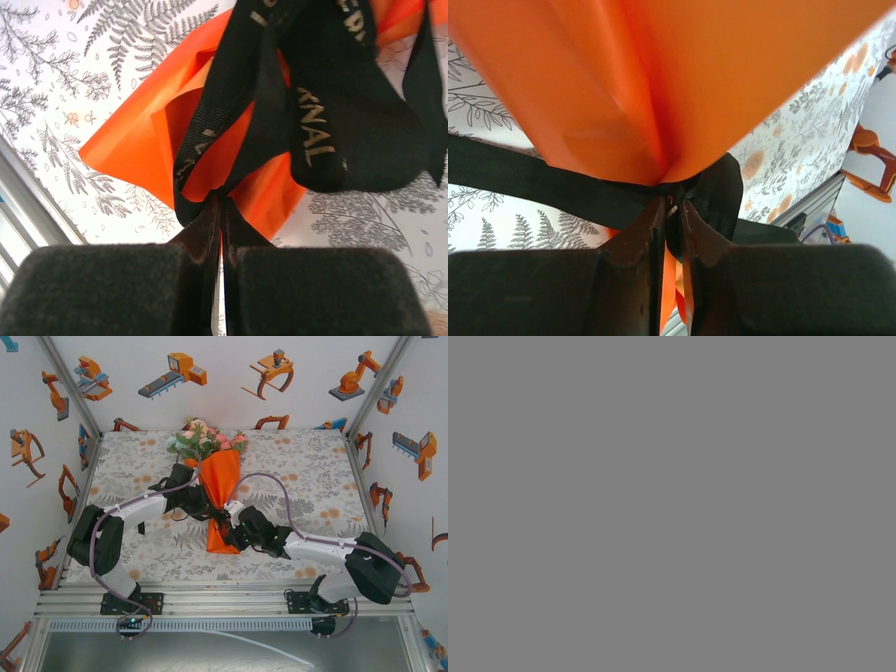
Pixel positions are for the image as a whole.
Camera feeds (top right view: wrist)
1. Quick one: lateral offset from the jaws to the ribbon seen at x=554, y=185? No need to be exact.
left by 7 cm
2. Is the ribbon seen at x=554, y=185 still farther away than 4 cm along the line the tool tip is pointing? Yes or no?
no
